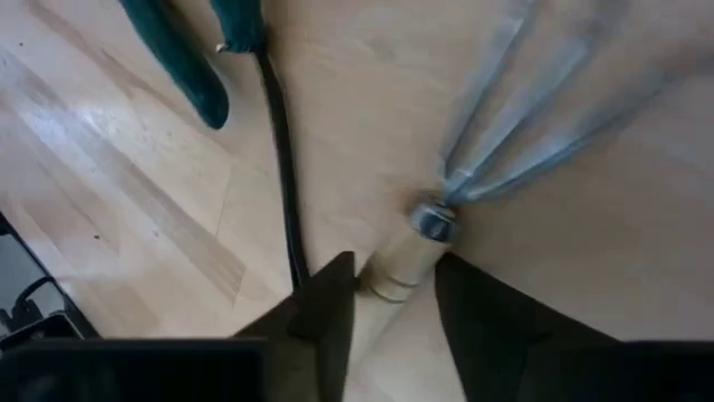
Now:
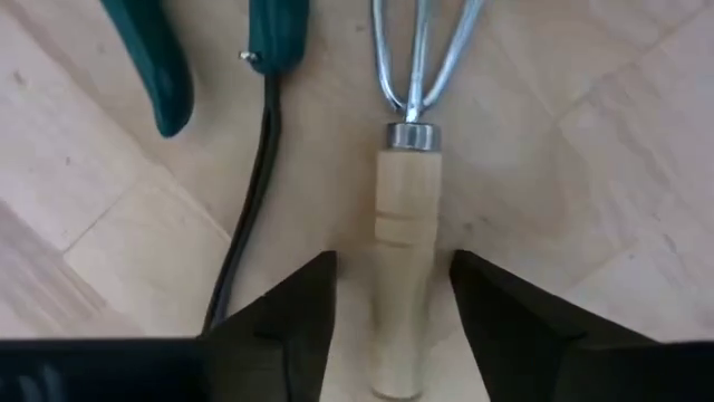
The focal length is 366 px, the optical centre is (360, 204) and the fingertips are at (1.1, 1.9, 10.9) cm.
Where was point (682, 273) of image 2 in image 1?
out of view
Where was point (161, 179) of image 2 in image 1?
[240, 165]
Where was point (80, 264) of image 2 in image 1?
[224, 241]
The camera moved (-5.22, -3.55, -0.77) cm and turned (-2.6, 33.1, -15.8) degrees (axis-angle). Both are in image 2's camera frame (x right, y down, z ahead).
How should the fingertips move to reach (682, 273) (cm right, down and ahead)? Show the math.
Same point in image 1: out of view, so can't triangulate
Depth by eye: about 10.3 cm
Right of the camera: about 9.2 cm
Down from the camera: about 2.0 cm
From the fingertips = (right, down, depth) - fingertips = (9.2, 2.0, 10.3) - (1.1, 1.9, 10.9) = (8.1, 0.1, -0.6) cm
If I closed now, would that point be between the fingertips? no
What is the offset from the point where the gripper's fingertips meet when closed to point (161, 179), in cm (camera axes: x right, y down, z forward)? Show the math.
Same point in image 1: (240, 165)
Lens distortion: small
Without the rotation = (240, 165) rotated by (2.6, -33.1, 15.8) degrees = (-64, 37)
Parallax in x = -64 - 161 = -225 px
Pixels from centre = -64 - 360 = -424 px
Depth = (focal length * move right - pixels from centre * move ahead) / parallax = (366 * (-5.22) - (-424) * (-0.77)) / (-225) = (-1910.52 - 326.48) / (-225) = -2237 / (-225) = 9.9 cm
Right of the camera = (x - centre x) * depth / focal length = (161 - 360) * 9.9 / 366 = -5.4 cm
Down from the camera = (y - centre y) * depth / focal length = (179 - 204) * 9.9 / 366 = -0.7 cm
From the fingertips = (right, down, depth) - fingertips = (-5.4, -0.7, 9.9) - (1.1, 1.9, 10.9) = (-6.5, -2.6, -1.0) cm
If I closed now, would that point be between the fingertips? no
